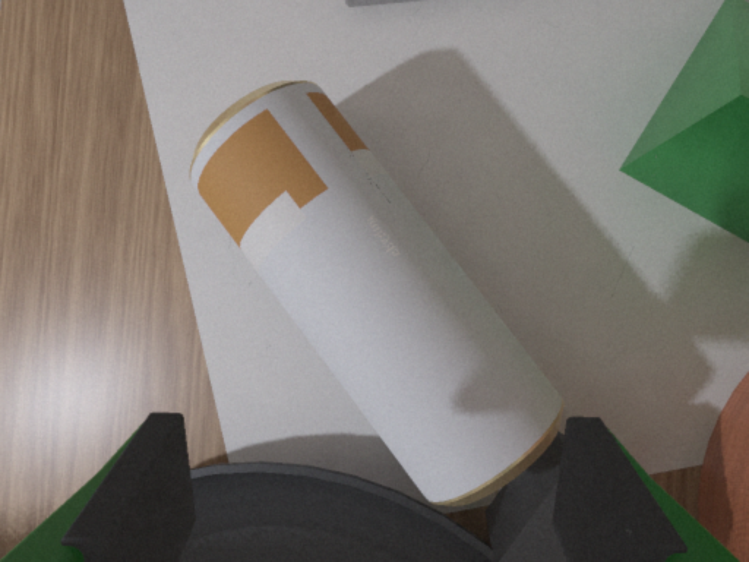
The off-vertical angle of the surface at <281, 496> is 65°.
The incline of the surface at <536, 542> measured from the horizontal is 0°.
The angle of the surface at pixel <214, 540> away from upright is 89°.
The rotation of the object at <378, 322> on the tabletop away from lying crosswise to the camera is 52°.
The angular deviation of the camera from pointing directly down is 7°.
